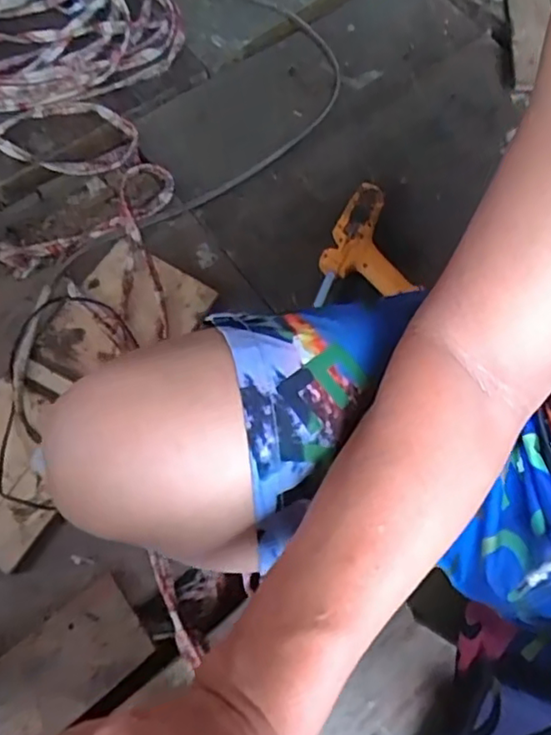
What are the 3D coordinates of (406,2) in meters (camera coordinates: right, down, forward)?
(0.230, -0.642, 0.995)

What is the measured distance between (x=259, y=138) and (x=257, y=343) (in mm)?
683

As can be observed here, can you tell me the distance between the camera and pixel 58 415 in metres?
0.363

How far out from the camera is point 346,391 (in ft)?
1.212

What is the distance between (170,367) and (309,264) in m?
0.521

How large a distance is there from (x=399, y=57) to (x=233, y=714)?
982mm

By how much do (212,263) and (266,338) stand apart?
0.515 metres

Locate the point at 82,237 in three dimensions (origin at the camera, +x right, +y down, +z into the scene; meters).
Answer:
(-0.277, -0.190, 0.884)

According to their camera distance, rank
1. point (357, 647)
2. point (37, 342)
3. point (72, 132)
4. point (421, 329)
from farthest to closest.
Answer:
1. point (72, 132)
2. point (37, 342)
3. point (421, 329)
4. point (357, 647)

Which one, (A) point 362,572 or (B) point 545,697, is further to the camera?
(B) point 545,697

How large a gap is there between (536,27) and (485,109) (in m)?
0.173

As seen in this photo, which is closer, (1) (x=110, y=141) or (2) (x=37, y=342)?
(2) (x=37, y=342)

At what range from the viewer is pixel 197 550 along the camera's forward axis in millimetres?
378

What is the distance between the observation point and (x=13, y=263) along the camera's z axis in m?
0.893

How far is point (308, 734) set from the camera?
27.3cm

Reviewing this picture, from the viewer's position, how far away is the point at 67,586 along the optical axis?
73.7 centimetres

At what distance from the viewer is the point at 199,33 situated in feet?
3.060

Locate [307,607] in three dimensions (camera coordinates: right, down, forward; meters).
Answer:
(0.015, 0.108, 0.292)

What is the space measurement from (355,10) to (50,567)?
0.971 meters

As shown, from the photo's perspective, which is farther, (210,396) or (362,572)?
(210,396)

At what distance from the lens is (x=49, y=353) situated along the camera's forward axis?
805mm

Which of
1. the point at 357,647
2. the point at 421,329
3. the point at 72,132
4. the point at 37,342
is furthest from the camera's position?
the point at 72,132

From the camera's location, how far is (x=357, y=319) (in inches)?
16.06
